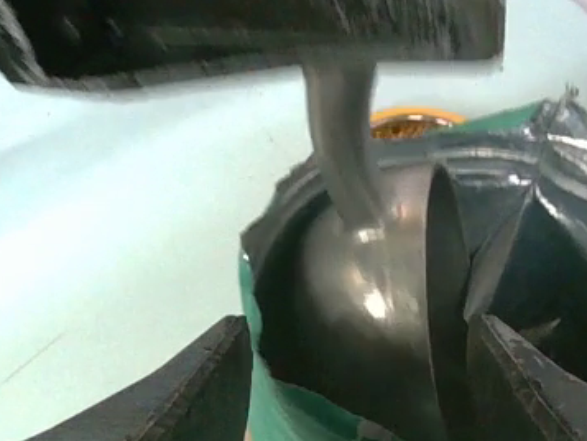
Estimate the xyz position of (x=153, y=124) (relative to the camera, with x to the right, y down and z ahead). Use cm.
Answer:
(-13.0, -9.0, 68.9)

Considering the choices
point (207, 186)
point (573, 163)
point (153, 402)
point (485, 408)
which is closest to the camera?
point (153, 402)

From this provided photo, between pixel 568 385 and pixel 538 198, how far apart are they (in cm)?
9.8

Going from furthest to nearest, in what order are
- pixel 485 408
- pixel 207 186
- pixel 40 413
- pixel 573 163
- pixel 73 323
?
pixel 207 186, pixel 73 323, pixel 40 413, pixel 573 163, pixel 485 408

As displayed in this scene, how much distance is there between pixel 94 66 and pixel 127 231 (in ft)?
1.639

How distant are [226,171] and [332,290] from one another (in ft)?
1.615

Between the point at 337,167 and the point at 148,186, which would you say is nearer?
the point at 337,167

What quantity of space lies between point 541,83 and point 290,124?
0.869 feet

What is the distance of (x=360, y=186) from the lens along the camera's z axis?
0.526 feet

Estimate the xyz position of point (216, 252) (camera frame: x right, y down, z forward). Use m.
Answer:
(-0.063, 0.028, 0.604)

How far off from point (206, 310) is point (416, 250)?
42.8 centimetres

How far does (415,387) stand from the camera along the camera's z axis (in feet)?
0.525

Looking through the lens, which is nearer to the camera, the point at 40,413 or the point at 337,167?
the point at 337,167

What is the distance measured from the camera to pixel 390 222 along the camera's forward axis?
0.165 metres

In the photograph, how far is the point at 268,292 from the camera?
0.581 ft

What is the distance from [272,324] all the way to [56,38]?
0.083 meters

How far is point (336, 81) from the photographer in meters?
0.136

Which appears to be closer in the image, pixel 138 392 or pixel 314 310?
pixel 138 392

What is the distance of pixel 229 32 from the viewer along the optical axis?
12.6cm

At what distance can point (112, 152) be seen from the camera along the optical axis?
669 millimetres

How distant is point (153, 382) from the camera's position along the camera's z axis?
0.336 ft

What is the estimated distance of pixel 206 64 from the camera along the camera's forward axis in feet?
0.415

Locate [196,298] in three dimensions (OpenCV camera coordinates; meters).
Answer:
(-0.077, 0.063, 0.579)
